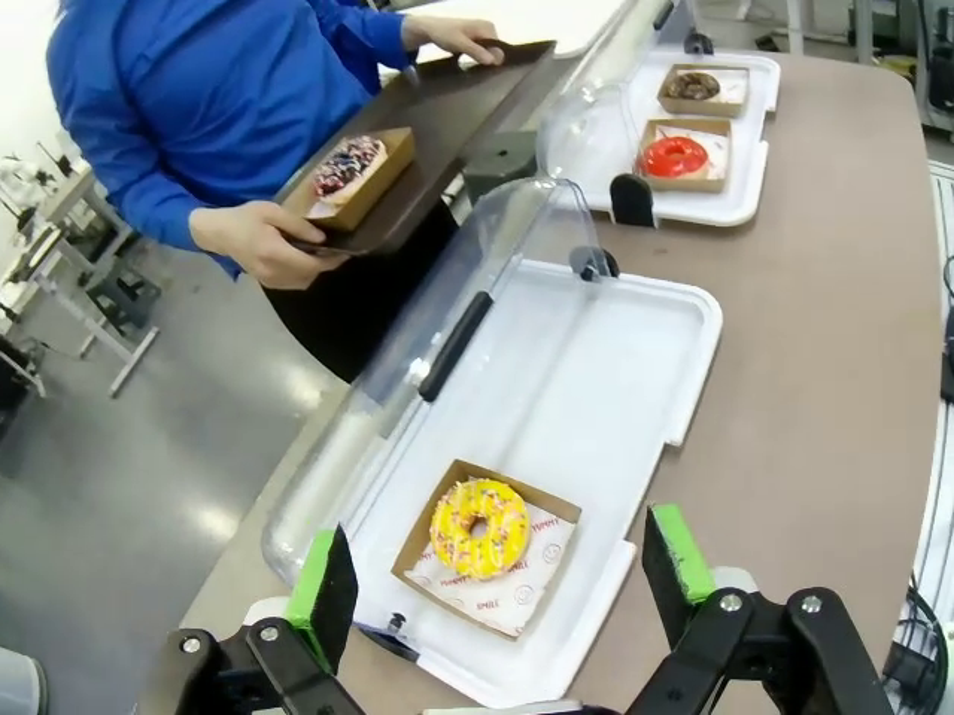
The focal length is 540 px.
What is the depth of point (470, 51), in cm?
65.3
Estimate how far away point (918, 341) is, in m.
0.43
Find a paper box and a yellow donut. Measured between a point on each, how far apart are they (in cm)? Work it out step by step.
Paper box: pixel (482, 602), depth ≈ 45.8 cm
Yellow donut: pixel (488, 554), depth ≈ 45.6 cm
Gap in the image plane ≈ 4.8 cm
Depth gap = 45.8 − 45.6 = 0.2 cm
Straight-line distance = √(gap in the image plane² + depth gap²) = √(4.8² + 0.2²) = 4.8 cm
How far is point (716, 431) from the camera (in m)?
0.48
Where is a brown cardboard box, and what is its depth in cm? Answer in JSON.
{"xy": [462, 469], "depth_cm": 52.1}
